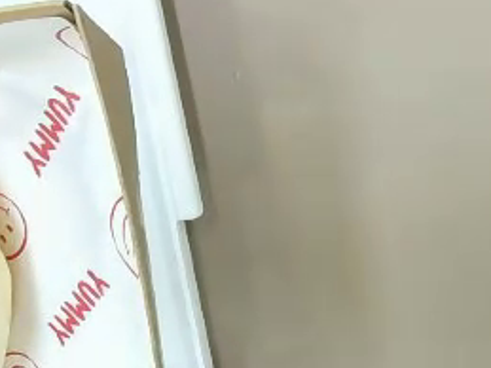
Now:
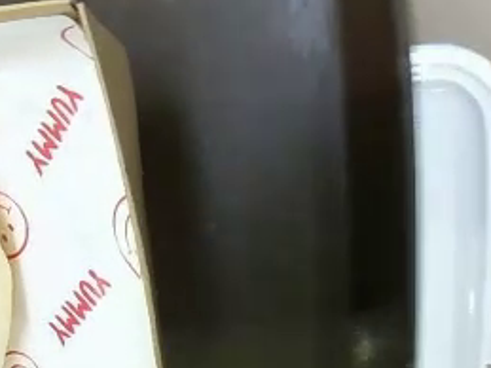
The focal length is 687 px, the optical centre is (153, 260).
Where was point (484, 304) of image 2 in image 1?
[164, 132]
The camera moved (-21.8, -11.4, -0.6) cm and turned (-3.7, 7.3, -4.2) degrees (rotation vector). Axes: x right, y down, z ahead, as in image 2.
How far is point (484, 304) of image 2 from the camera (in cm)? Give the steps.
In image 1: (164, 132)
Lens distortion: too large to triangulate
Depth ≈ 35.2 cm
